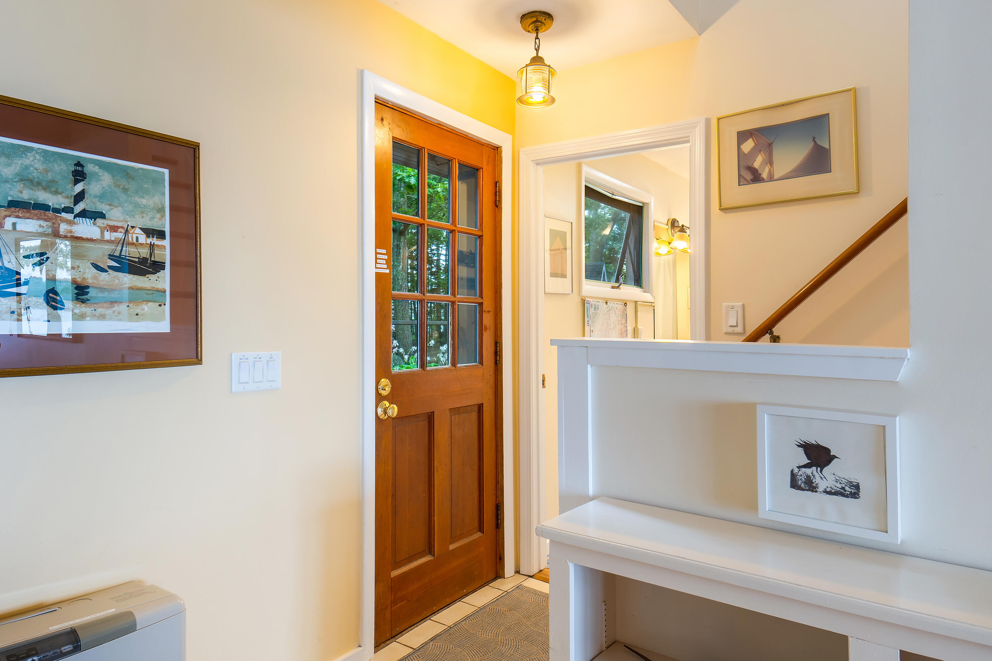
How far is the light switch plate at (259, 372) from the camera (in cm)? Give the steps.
Edges: (231, 372), (280, 372)
True size ≈ 14.7 cm
Apparent size = 280 − 231 = 49 px
Focal length ≈ 660 px
Depth = focal length × true size / apparent size = 660 × 14.7 / 49 = 198.0 cm
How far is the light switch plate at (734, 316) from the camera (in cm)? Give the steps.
Edges: (733, 303), (733, 333)
True size ≈ 12.1 cm
Apparent size = 333 − 303 = 30 px
Depth = focal length × true size / apparent size = 660 × 12.1 / 30 = 266.2 cm
